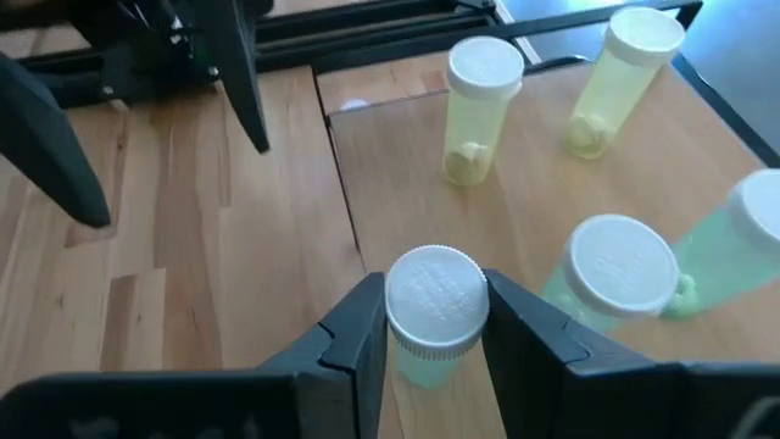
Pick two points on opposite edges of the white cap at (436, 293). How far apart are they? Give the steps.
Physical size ≈ 2.8 cm
Endpoints: (436, 245), (436, 359)
Size in the image = 359 − 245 = 114 px
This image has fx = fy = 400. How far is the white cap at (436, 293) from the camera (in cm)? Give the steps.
Distance from the camera = focal length × physical size / size in the image = 400 × 2.8 / 114 = 9.8 cm
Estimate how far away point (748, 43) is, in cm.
171.7
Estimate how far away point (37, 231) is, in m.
0.344
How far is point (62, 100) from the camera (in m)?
0.411
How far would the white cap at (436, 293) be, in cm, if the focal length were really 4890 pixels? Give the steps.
Distance from the camera = focal length × physical size / size in the image = 4890 × 2.8 / 114 = 120.1 cm
